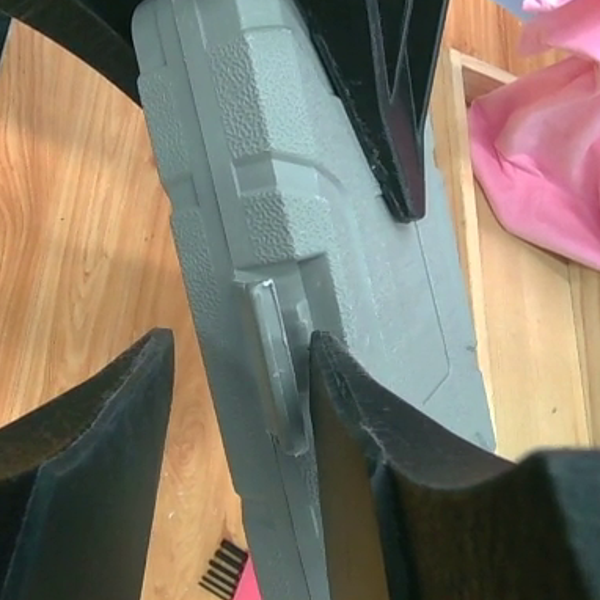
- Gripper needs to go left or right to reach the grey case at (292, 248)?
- Right
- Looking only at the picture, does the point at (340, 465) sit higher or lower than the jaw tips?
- Lower
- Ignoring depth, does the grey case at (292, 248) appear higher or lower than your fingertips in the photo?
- Higher
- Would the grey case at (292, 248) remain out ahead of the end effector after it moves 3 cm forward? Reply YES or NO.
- NO
